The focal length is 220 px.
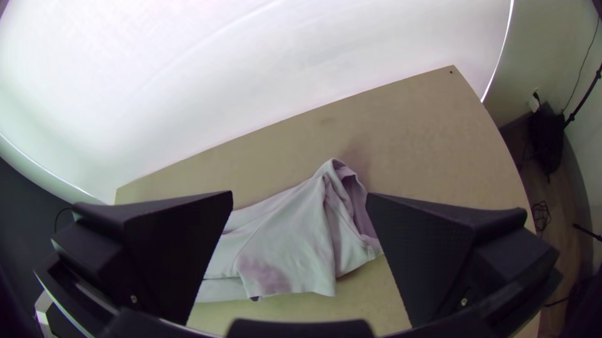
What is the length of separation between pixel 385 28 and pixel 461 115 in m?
0.21

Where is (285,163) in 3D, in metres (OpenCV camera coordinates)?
(-0.028, 0.038, 0.406)

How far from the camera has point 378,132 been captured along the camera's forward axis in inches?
14.22

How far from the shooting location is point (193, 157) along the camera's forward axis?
1.708 feet

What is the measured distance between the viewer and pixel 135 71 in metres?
0.31

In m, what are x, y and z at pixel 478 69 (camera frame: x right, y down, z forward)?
(0.520, -0.213, 0.437)

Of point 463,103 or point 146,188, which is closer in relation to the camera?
point 463,103

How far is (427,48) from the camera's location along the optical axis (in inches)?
14.72

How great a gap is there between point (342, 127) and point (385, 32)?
202 mm

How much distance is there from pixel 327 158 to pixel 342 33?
225 millimetres

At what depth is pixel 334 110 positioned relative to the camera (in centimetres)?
41.8

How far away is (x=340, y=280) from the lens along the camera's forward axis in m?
0.27

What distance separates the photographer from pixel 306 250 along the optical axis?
12.26 inches

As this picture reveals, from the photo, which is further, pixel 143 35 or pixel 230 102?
pixel 230 102

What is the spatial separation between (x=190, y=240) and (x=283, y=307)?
313mm

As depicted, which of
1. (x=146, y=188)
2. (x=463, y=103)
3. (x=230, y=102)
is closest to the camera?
(x=463, y=103)

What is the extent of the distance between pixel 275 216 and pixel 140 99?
0.37 meters

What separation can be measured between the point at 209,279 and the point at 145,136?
384 mm

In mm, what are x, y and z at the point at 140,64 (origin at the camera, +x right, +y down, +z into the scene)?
(-296, -146, 300)

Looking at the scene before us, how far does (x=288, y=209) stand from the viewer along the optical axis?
0.35 m

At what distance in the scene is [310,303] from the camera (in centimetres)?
26.6

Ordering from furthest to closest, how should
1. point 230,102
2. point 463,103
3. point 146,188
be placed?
point 146,188 → point 230,102 → point 463,103

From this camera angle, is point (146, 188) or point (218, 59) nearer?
point (218, 59)
